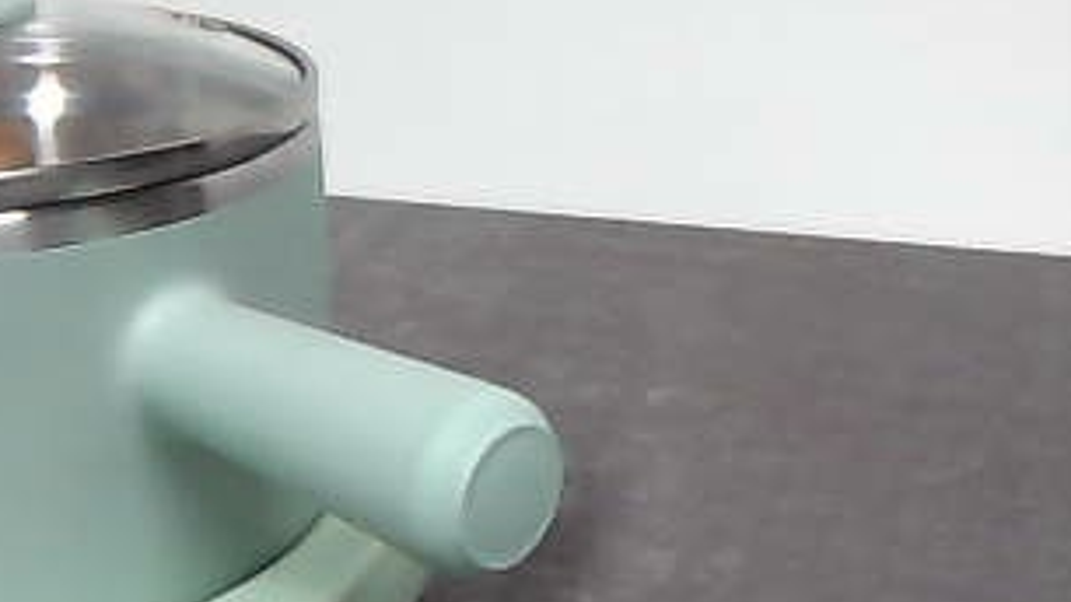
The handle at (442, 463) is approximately 2.7 cm in width.
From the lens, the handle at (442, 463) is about 24.5 cm away.
